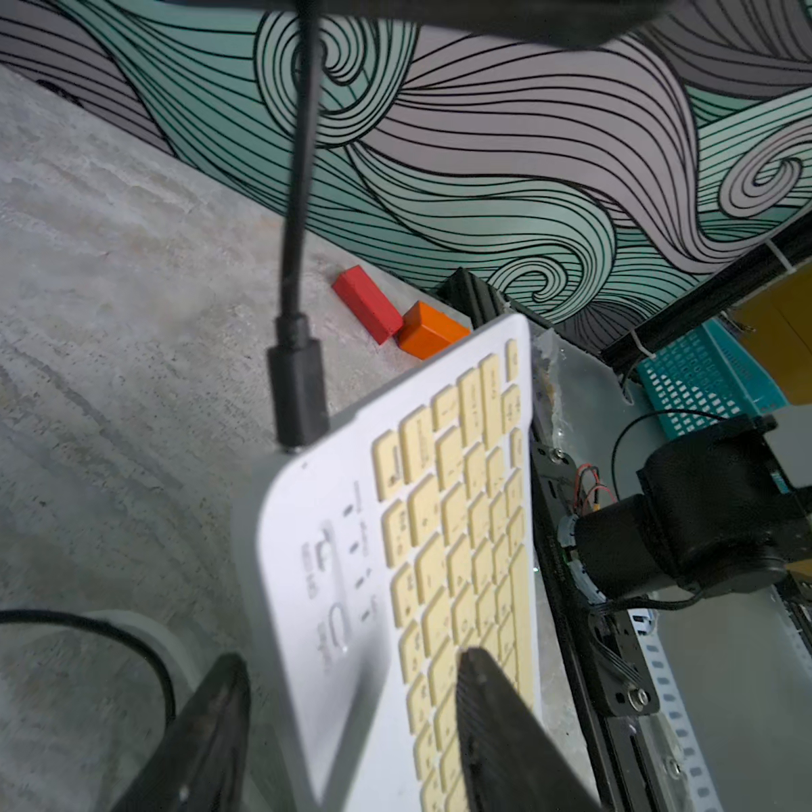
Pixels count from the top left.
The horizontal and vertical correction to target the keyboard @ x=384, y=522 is 0.7 cm right and 2.8 cm up.
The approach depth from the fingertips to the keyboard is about 1.1 cm.
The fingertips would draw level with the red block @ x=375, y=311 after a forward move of 29.2 cm.
